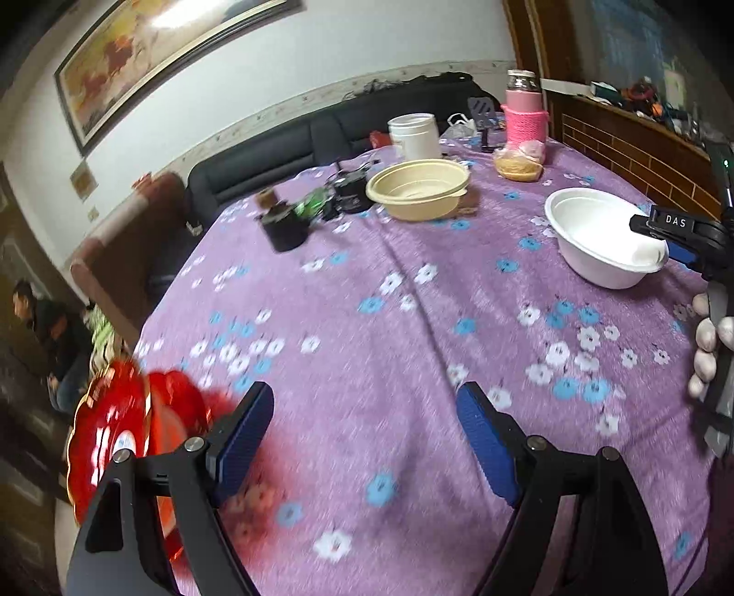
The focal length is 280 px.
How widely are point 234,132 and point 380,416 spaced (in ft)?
5.956

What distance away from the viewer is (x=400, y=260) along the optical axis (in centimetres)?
31.1

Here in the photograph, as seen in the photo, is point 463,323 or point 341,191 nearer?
point 463,323

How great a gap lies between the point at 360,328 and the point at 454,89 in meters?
1.530

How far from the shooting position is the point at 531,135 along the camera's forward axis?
36.5cm

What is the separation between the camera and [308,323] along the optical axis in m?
0.285

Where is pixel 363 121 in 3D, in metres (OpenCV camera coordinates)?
(-0.012, -0.950, 1.203)

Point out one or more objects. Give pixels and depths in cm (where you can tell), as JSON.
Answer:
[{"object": "pink-sleeved flask", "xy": [525, 109], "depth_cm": 33.6}, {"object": "red plate", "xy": [114, 435]}, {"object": "white jar", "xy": [415, 133], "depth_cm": 40.2}, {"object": "beige bowl", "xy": [420, 188], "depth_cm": 41.7}, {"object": "black sofa", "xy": [275, 155], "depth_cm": 126.6}]

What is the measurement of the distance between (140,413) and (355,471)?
0.493 ft

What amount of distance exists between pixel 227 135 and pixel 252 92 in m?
0.313

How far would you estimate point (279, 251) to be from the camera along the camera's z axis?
15.86 inches

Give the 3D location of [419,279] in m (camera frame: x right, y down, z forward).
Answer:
(0.054, -0.030, 0.285)

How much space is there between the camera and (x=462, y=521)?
0.425ft

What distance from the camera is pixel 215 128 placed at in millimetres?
1291

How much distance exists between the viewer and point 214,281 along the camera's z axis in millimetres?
404

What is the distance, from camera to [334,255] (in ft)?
1.156

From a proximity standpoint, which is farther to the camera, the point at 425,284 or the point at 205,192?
the point at 205,192

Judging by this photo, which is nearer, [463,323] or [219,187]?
[463,323]
